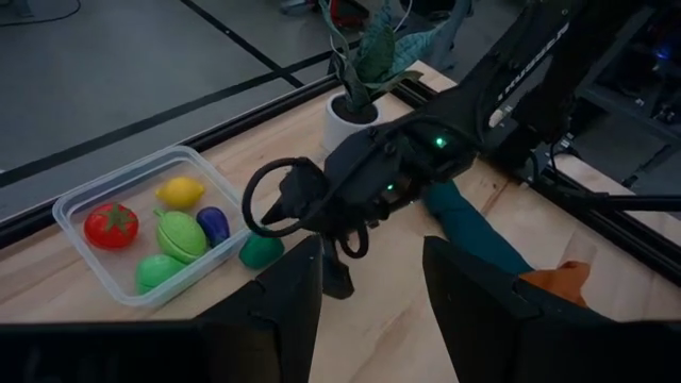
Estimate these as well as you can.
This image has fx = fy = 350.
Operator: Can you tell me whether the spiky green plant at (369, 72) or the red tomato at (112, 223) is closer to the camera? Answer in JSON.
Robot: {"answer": "red tomato"}
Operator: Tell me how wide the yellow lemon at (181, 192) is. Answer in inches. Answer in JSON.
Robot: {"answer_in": 1.8}
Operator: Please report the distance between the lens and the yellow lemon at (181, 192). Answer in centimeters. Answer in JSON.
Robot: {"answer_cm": 45.5}
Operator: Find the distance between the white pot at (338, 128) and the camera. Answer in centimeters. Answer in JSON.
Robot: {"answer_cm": 57.2}
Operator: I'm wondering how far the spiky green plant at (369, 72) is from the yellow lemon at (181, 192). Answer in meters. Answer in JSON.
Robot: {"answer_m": 0.314}
